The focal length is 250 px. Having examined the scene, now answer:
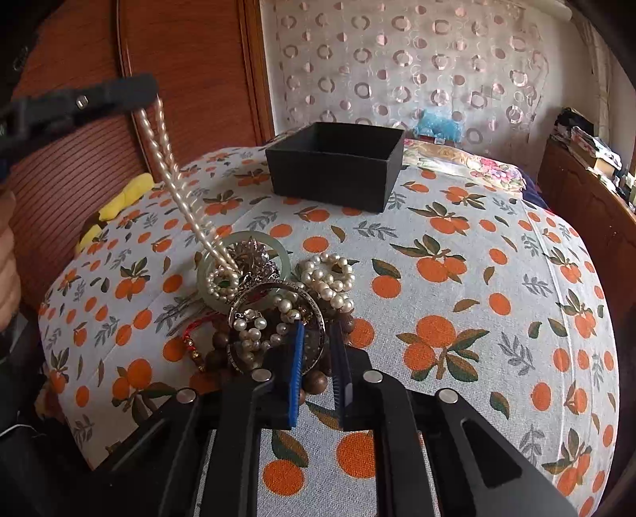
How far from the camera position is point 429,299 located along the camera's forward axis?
15.9 centimetres

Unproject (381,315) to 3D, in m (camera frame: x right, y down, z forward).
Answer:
(0.043, 0.031, 0.155)

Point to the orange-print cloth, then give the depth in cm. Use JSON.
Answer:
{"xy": [457, 247], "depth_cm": 19.2}

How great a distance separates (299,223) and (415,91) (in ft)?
6.467

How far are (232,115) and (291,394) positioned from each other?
4.315 ft

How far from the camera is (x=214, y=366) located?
0.425 feet

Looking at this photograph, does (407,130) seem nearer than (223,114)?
No

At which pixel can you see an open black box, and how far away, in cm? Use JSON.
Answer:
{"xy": [336, 167], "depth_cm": 21.3}

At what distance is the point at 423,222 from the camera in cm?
21.8

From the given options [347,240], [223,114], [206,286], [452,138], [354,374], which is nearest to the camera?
[354,374]

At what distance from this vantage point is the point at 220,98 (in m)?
0.897

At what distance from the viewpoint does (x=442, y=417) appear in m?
0.054

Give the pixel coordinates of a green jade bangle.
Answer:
(207, 275)

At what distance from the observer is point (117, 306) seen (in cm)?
17.4

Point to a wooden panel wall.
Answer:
(72, 131)

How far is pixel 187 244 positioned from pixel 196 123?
0.954 metres

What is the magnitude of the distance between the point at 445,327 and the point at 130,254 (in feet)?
1.041

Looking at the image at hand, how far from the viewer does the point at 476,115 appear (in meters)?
1.320

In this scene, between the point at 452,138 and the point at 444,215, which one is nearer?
the point at 444,215

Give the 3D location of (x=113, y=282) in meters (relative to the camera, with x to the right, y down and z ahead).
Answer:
(-0.218, 0.016, 0.196)

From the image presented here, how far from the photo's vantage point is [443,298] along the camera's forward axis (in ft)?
0.517

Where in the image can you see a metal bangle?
[318,342]

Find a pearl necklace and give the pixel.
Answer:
[175,175]
